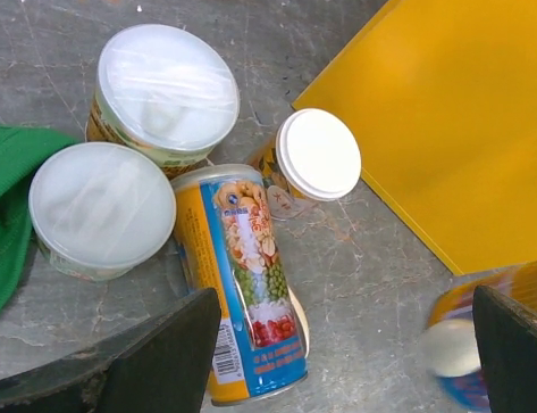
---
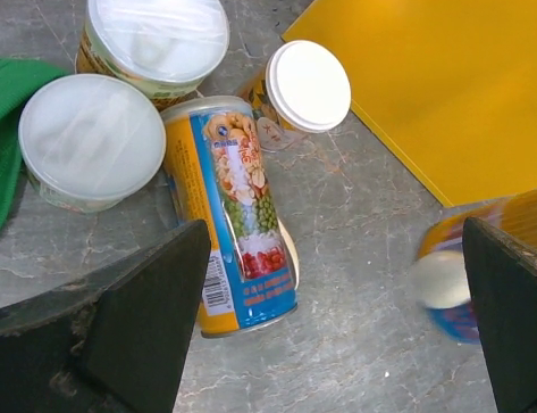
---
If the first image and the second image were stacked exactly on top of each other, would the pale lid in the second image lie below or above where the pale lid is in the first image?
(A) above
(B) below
A
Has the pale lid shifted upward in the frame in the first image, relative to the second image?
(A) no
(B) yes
A
